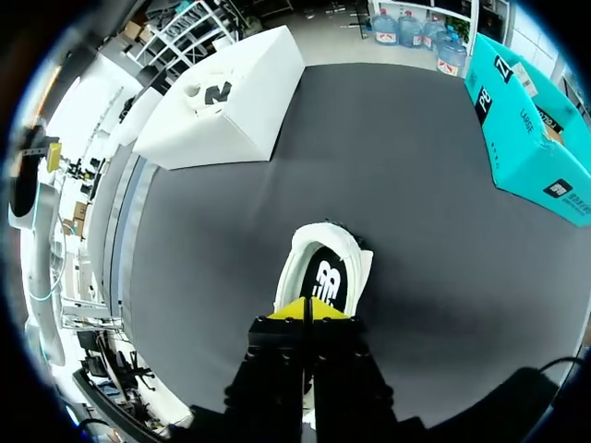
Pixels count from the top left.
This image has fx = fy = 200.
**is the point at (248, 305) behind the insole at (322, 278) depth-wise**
Yes.

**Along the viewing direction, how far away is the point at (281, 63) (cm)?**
27.1 centimetres.

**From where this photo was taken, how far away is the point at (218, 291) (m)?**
0.305 metres.

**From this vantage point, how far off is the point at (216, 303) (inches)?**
11.9 inches.

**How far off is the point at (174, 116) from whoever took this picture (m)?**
0.383 metres.

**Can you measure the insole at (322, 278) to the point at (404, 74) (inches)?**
17.6 inches.

